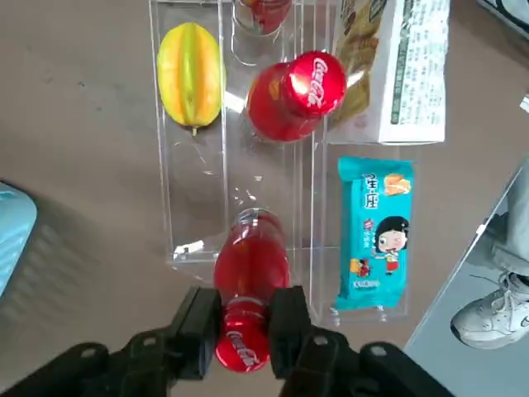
If a curtain were drawn across the photo starting from the left edge, would the blue snack packet at (377,186) be hidden before the centre is?
no
Someone says the bottle at (293,94) is farther from the camera than the yellow fruit at (188,62). Are they right?
no
Which way should the blue snack packet at (377,186) slide to reach the nearer side edge of the photo, left or right?
right
